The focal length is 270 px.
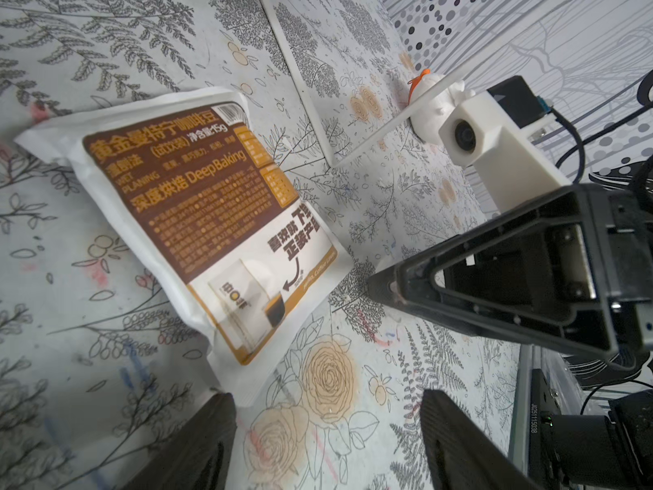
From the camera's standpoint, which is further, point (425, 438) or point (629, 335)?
point (629, 335)

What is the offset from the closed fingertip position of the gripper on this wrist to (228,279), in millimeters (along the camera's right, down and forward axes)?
(-37, -39, 10)

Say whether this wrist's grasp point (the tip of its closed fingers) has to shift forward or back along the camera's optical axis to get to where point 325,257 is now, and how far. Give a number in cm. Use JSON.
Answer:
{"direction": "forward", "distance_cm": 5.1}

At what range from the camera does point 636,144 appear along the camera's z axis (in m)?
0.448

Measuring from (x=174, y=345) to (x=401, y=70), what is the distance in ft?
1.675

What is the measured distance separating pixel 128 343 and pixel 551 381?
59.2 centimetres

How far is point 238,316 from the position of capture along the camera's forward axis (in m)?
0.105

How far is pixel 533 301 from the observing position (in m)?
0.127

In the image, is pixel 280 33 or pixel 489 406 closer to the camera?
pixel 280 33

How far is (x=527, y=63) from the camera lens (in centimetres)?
49.5

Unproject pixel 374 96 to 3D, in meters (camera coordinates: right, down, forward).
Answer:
(0.059, -0.170, 0.339)

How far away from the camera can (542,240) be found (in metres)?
0.124

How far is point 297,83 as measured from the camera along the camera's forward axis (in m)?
0.224

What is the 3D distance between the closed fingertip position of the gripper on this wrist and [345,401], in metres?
0.066

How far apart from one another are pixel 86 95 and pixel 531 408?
0.483 metres

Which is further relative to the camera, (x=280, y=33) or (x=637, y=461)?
(x=637, y=461)

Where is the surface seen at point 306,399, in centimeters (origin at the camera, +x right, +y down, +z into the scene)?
(-1.0, 7.2, 13.6)

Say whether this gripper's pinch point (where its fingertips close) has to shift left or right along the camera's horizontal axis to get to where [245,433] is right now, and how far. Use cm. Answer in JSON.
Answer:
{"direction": "left", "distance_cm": 3.2}

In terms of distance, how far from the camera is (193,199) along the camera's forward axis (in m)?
0.104

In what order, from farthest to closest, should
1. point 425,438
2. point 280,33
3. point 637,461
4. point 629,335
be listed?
point 637,461 > point 280,33 > point 629,335 > point 425,438

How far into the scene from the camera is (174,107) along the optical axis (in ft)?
0.378

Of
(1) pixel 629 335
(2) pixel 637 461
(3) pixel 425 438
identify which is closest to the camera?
(3) pixel 425 438

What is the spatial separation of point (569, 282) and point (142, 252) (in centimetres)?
16.8

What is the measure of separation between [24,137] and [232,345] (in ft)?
0.318

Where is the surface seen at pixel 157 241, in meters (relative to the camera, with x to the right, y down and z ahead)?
(-0.057, -0.001, 0.093)

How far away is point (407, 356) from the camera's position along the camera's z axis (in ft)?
0.681
